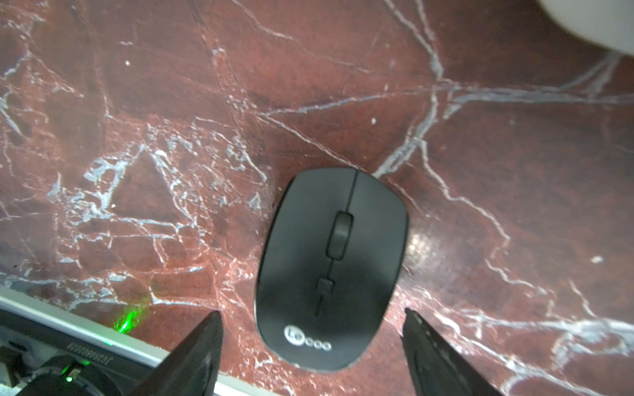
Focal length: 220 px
The depth at the black mouse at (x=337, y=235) is 8.5 cm.
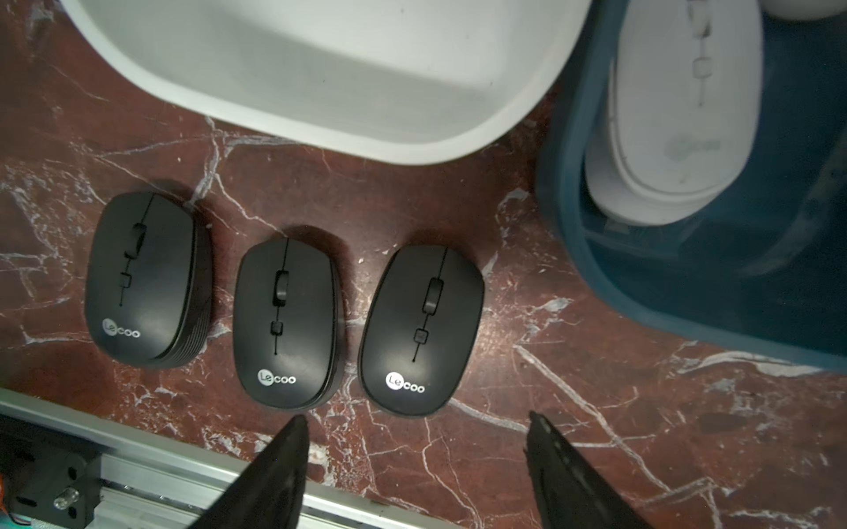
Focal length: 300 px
The depth at the white mouse at (x=683, y=100) is 11.5 cm.
